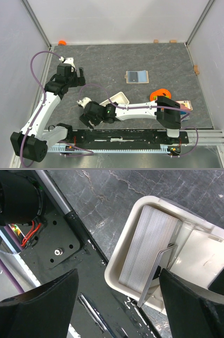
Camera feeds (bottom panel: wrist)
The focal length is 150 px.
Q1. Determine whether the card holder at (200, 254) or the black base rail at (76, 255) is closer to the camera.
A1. card holder

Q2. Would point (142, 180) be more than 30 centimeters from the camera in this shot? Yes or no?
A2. no

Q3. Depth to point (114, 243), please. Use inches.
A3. 8.3

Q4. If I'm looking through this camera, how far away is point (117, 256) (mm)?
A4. 153

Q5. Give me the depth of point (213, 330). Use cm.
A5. 6.2

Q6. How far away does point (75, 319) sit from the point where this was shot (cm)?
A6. 25.3

